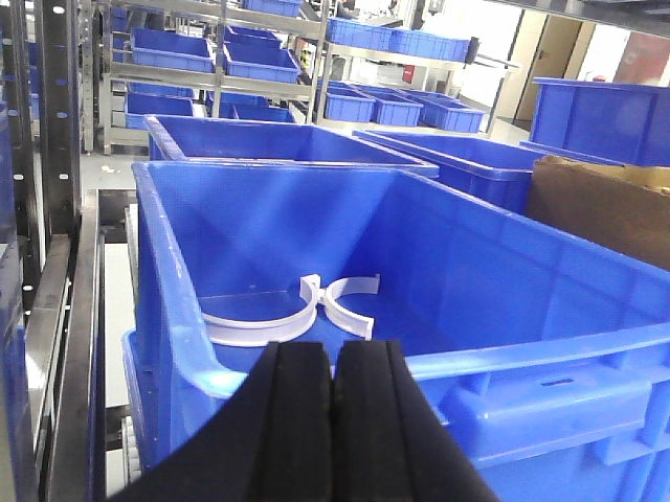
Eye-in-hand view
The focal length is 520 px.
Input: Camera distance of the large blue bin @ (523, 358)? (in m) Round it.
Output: 0.23 metres
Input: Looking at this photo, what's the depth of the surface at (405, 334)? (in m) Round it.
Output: 0.56 metres
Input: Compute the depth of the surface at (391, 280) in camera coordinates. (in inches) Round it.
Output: 25 inches
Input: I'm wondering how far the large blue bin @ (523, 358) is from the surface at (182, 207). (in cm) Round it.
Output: 42 centimetres
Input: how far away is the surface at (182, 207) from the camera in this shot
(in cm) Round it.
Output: 56 centimetres
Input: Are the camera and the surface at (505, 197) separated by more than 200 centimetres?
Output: No
